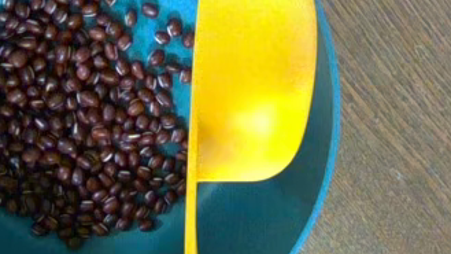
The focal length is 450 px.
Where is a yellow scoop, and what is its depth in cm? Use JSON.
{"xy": [255, 7], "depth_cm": 10.5}
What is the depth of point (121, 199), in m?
0.201
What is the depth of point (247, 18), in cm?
10.4
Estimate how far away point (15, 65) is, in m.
0.185
